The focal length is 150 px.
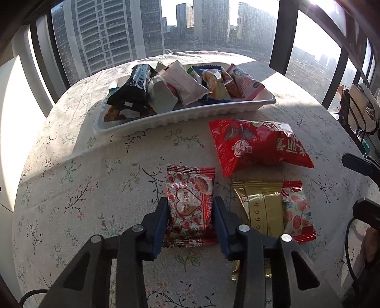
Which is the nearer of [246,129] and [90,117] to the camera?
[246,129]

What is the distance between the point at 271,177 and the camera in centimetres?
14.4

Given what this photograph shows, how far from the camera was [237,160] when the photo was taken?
0.125 meters

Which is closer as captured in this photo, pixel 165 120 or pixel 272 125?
pixel 272 125

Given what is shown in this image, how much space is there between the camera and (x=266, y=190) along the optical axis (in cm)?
11.7

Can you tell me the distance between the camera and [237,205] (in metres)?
0.128

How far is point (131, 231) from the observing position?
0.074m

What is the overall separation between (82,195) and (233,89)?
281 mm

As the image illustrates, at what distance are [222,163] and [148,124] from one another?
104mm

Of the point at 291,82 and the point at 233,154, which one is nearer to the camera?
the point at 233,154

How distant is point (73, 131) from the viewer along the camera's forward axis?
199 mm

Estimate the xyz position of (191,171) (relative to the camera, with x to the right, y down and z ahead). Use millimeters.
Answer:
(1, 6, 135)

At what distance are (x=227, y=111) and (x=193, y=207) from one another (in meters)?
0.148

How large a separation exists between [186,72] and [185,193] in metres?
0.189

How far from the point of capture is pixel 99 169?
0.153m

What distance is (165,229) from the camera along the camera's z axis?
0.319 ft

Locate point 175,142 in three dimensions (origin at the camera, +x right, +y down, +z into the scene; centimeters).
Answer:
(-1.9, -2.6, 17.3)
